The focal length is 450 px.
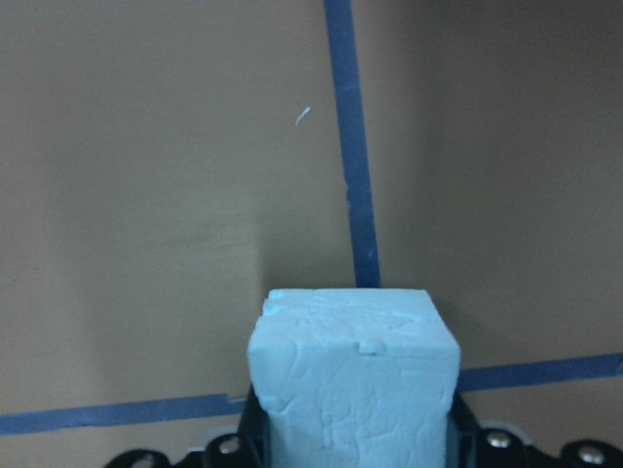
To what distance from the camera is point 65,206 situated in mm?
180

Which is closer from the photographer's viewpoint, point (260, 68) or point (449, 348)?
point (449, 348)

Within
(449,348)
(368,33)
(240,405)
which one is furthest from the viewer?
(240,405)

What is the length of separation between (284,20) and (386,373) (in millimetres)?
128

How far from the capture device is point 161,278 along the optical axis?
0.183m

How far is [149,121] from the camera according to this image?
6.82 inches

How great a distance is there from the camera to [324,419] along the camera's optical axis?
12.8 cm

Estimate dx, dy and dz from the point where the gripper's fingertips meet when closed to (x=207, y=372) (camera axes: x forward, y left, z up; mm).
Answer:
(28, 57, 0)

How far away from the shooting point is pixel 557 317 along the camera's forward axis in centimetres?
17.9

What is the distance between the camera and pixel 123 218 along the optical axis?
18.0 centimetres

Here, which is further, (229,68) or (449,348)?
(229,68)

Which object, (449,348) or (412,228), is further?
(412,228)

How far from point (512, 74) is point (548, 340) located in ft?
0.343

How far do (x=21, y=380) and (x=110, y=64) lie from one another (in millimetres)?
137

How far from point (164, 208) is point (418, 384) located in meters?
0.115

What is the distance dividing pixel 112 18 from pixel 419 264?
0.149 metres

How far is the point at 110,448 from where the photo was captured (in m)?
0.196

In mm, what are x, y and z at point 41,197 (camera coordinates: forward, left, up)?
(179, 109, 15)

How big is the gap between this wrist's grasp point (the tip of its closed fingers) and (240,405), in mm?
54

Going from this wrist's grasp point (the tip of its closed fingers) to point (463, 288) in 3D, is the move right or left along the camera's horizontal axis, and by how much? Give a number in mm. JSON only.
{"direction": "right", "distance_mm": 47}

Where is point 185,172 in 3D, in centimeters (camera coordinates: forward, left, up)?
(17.6, 5.0, 2.5)

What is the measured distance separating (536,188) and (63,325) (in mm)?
197

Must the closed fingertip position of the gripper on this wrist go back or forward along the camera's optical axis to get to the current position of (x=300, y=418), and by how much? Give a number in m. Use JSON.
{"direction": "back", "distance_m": 0.032}

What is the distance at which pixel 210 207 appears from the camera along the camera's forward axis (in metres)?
0.178

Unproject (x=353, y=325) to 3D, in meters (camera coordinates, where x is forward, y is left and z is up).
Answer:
(0.136, -0.012, -0.027)

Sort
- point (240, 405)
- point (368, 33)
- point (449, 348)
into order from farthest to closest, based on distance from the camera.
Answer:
point (240, 405), point (368, 33), point (449, 348)

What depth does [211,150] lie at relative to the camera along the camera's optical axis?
0.571 feet
